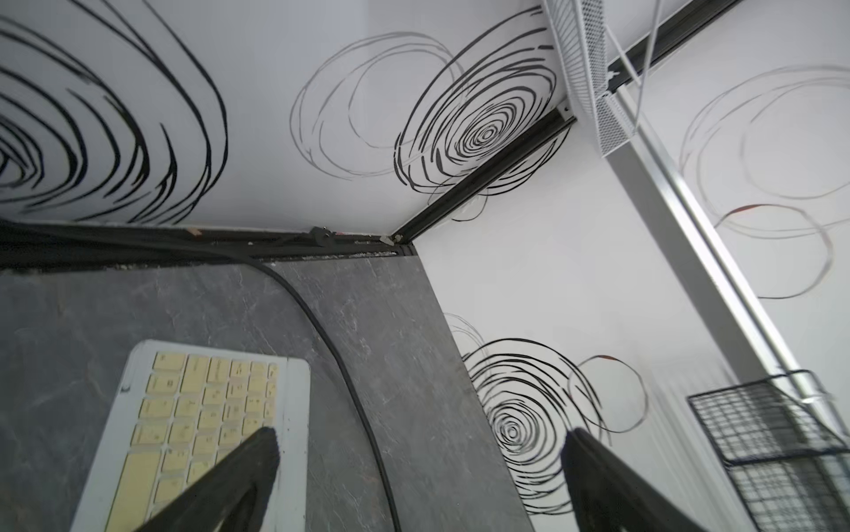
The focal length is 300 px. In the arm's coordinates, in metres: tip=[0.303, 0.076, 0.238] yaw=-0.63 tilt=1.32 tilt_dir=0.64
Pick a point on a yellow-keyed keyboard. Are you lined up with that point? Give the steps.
Yellow-keyed keyboard: at (198, 405)
Where the gripper would land if it went straight down: (173, 495)
Gap right in the picture ≈ -0.008 m, after correcting for the viewing angle (in raw pixels, the point is right of the landing spot)
Gap up in the picture ≈ 0.056 m
Picture right, in the arm's axes = (cos(yaw), sin(yaw)) = (cos(-0.63), sin(-0.63)) = (0.808, -0.589)
Picture up, in the arm's axes = (-sin(yaw), cos(yaw)) = (0.589, 0.808)
Move = gap right * picture right + gap up * picture up = -0.008 * (0.808, -0.589) + 0.056 * (0.589, 0.808) = (0.027, 0.050) m
Target = tip + move = (0.303, 0.076) + (0.027, 0.050) = (0.330, 0.126) m
Distance to move = sqrt(0.027^2 + 0.050^2) = 0.057 m
Lined up (within 0.02 m)? 0.057 >= 0.02, so no
